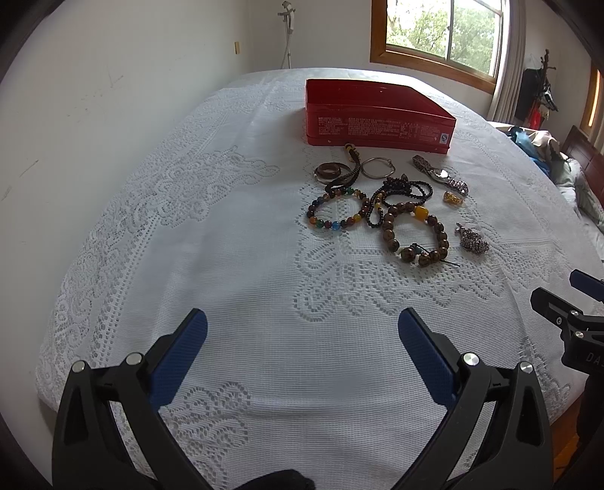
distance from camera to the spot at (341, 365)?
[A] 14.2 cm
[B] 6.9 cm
[A] 14.2 cm
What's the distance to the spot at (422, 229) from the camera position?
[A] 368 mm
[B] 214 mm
[B] 214 mm
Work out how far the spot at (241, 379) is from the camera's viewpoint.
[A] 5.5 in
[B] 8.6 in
[A] 5.5 in
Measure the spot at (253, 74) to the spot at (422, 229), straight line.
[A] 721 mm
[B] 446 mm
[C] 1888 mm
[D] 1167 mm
[D] 1167 mm
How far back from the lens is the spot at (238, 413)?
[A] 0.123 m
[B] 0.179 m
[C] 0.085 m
[A] 0.123 m
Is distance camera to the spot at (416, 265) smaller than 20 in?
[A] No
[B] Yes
[B] Yes
